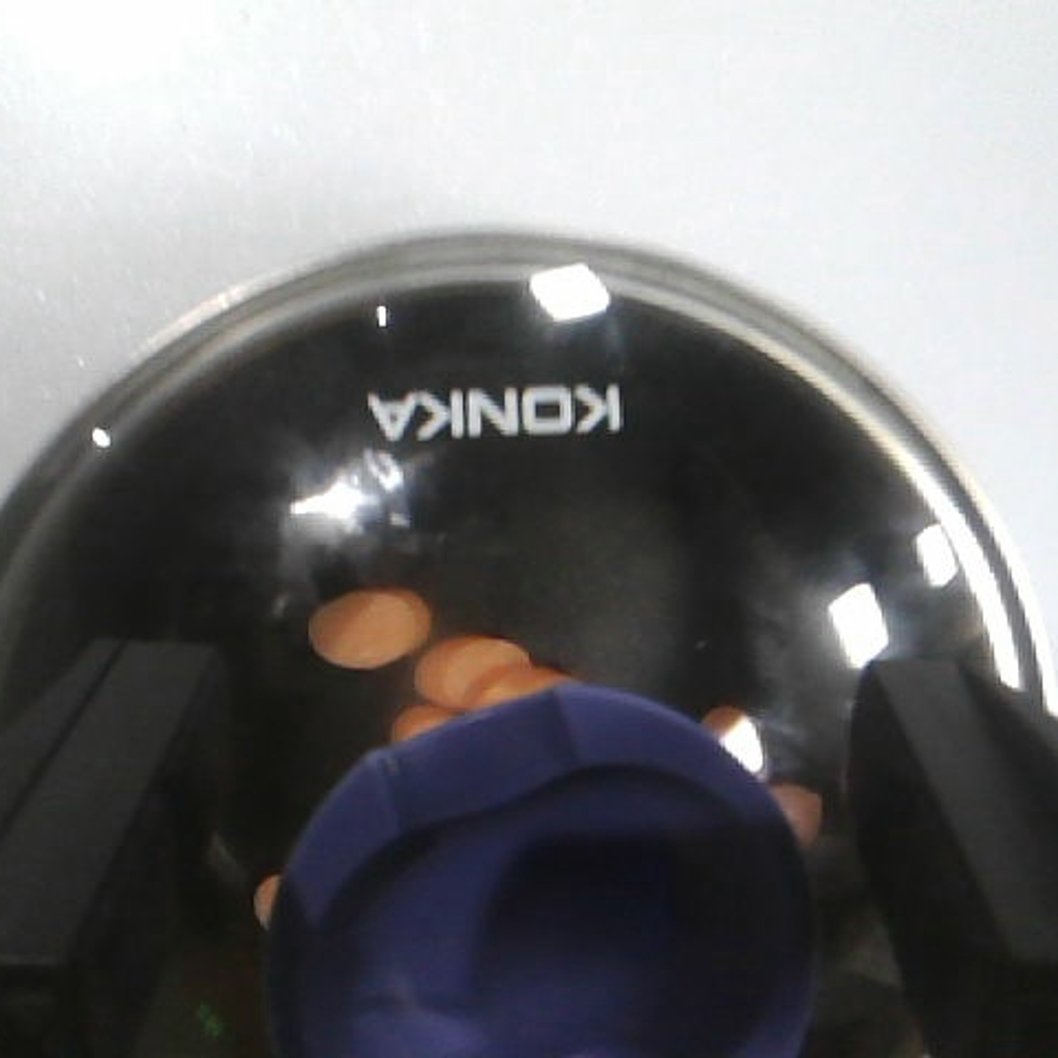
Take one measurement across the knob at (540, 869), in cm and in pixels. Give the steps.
Physical size ≈ 4.3 cm
Edge pixels: (285, 869), (805, 869)
Apparent size = 805 - 285 = 520 px
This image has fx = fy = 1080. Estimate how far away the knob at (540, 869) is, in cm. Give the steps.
Depth = focal length * physical size / apparent size = 1080 * 4.3 / 520 = 8.9 cm
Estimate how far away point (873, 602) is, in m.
0.24
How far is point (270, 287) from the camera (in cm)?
24.5
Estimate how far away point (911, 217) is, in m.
0.26
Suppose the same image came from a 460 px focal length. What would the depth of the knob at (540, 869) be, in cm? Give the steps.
Depth = focal length * physical size / apparent size = 460 * 4.3 / 520 = 3.8 cm
